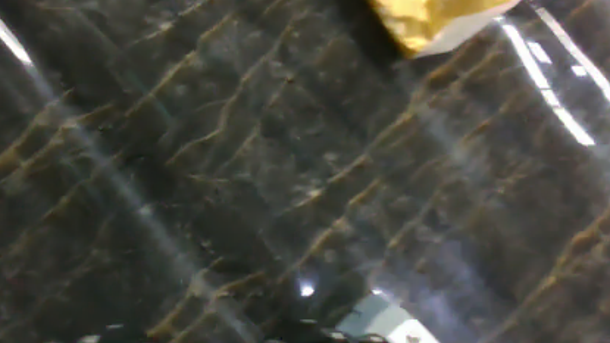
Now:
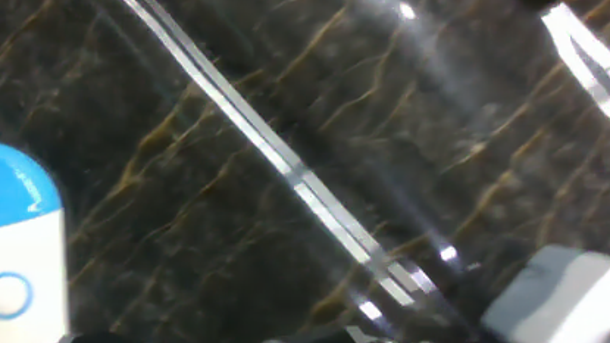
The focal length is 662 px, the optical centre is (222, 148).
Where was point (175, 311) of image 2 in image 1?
[9, 330]
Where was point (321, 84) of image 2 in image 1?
[168, 122]
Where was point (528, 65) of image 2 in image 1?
[370, 118]
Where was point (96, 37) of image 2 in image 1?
out of view
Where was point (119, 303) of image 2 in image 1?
out of view
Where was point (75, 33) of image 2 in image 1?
out of view
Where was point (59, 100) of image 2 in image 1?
out of view
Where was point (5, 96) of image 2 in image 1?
out of view
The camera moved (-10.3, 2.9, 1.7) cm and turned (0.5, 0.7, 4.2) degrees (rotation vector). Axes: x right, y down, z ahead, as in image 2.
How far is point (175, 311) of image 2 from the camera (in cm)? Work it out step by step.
In image 1: (9, 330)
Lens distortion: small
With the camera's turn undone = (9, 330) rotated by (-0.5, -0.7, -4.2) degrees = (14, 352)
Shift in x = 14 - 175 = -161 px
Pixels from centre = 14 - 222 = -208 px
Depth = (focal length * move right - pixels from centre * move ahead) / shift = (662 * (-10.3) - (-208) * 1.7) / (-161) = (-6818.6 - (-353.6)) / (-161) = -6465 / (-161) = 40.2 cm
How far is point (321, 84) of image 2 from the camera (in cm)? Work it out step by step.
In image 1: (168, 122)
Lens distortion: small
With the camera's turn undone = (168, 122) rotated by (-0.5, -0.7, -4.2) degrees = (158, 132)
Shift in x = 158 - 321 = -163 px
Pixels from centre = 158 - 222 = -64 px
Depth = (focal length * move right - pixels from centre * move ahead) / shift = (662 * (-10.3) - (-64) * 1.7) / (-163) = (-6818.6 - (-108.8)) / (-163) = -6709.8 / (-163) = 41.2 cm
